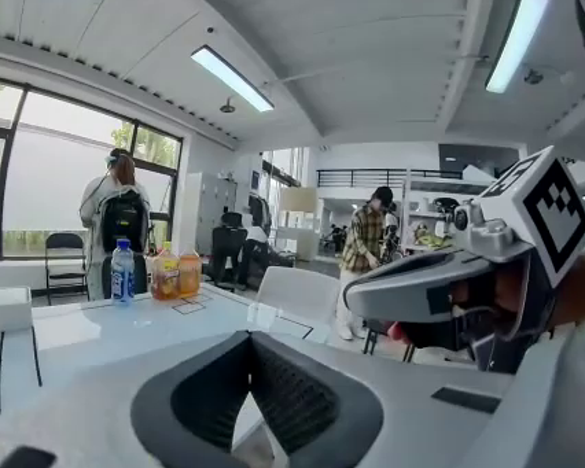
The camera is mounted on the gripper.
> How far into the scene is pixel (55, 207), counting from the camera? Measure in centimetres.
It's about 158.9 cm away.
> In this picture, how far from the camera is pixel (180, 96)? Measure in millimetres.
2493 mm, roughly.
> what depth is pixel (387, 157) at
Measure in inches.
I'd say 174.5 in.
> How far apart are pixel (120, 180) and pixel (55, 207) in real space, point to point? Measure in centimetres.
Around 194.2 cm.
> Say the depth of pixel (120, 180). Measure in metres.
It's 1.036 m away.
